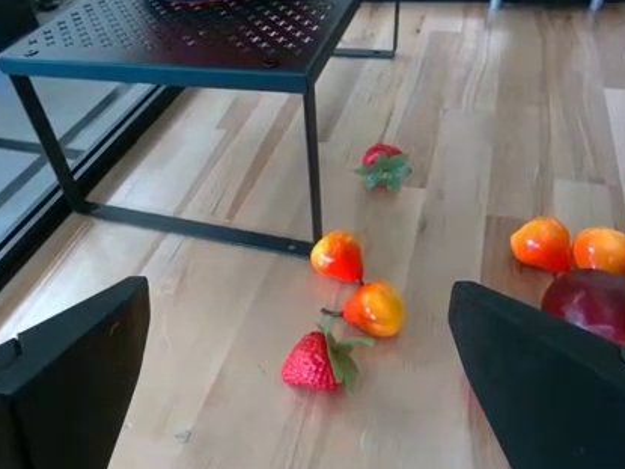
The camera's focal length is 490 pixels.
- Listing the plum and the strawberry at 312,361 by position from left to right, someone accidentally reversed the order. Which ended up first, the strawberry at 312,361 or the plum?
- The plum.
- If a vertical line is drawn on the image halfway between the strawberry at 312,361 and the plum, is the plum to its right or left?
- Right.
